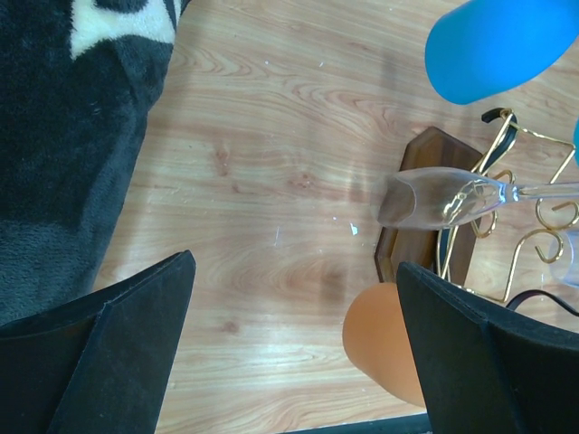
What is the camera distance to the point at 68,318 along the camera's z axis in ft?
0.255

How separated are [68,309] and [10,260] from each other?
94 mm

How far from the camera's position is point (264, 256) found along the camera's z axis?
0.374 m

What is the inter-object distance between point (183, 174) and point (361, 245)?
0.213m

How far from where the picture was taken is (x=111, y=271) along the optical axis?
12.68 inches

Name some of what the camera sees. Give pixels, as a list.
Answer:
- clear wine glass [442, 200]
- orange glass [388, 344]

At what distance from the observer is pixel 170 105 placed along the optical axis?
0.340 meters

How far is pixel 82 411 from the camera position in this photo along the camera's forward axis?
0.247 feet

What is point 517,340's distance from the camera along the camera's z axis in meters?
0.069

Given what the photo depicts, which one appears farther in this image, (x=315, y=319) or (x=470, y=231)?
(x=470, y=231)

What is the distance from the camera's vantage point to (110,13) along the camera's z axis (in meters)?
0.159

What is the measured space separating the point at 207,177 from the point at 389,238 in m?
0.219

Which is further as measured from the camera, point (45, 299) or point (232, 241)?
point (232, 241)

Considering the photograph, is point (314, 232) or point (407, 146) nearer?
point (314, 232)

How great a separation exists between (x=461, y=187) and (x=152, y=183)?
0.884 ft

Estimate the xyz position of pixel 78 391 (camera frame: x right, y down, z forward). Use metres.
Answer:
(-0.045, 0.035, 0.072)

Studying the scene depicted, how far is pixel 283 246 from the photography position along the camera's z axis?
38.1 cm

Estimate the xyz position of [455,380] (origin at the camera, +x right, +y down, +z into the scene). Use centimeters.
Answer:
(4.3, 4.3, 9.3)
